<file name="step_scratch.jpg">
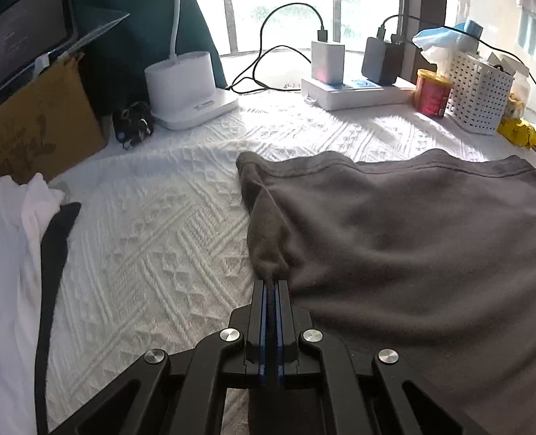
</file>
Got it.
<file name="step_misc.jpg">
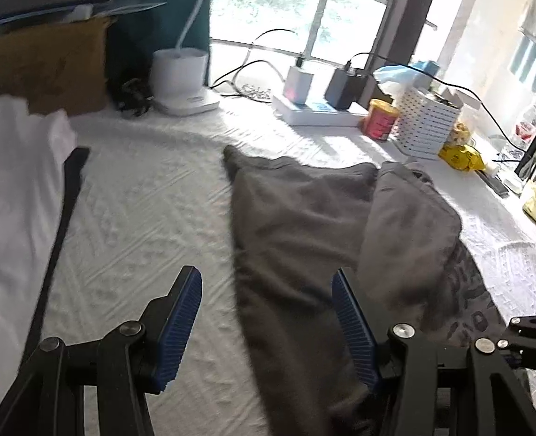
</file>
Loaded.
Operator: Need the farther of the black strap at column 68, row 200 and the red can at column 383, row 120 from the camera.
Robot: The red can
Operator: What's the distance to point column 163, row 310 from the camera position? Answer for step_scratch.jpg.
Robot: 4.7 inches
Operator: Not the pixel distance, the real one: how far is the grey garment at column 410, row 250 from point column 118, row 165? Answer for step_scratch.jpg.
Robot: 9.9 inches
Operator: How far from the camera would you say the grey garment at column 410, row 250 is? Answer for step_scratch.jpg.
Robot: 4.9 inches
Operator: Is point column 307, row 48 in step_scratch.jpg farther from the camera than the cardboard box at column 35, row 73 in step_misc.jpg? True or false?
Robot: True
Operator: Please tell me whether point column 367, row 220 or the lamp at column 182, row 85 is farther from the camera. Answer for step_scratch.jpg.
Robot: The lamp at column 182, row 85
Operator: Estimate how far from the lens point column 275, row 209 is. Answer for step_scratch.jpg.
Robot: 6.0 inches
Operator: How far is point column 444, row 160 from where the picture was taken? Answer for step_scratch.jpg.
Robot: 7.0 inches
